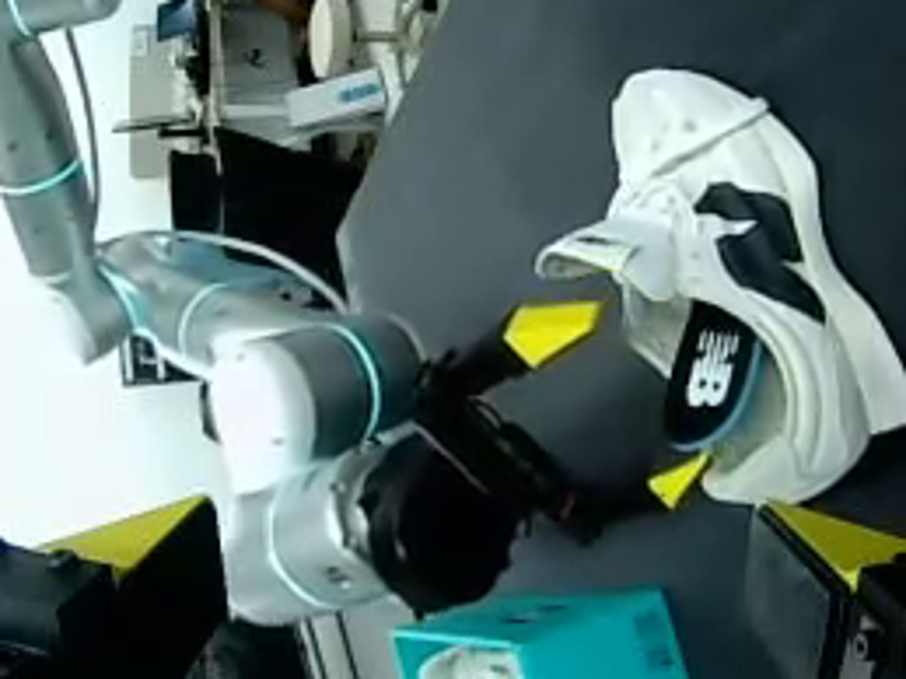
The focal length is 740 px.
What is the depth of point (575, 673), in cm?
48.6
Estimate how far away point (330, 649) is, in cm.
287.1
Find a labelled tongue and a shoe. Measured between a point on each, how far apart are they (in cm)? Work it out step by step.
Labelled tongue: at (715, 372), depth ≈ 36.0 cm
Shoe: at (715, 215), depth ≈ 39.1 cm
Difference in the image plane ≈ 8.1 cm
Depth difference = 39.1 - 36.0 = 3.1 cm
Total distance = √(difference in the image plane² + depth difference²) = √(8.1² + 3.1²) = 8.7 cm
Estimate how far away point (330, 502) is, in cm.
41.6
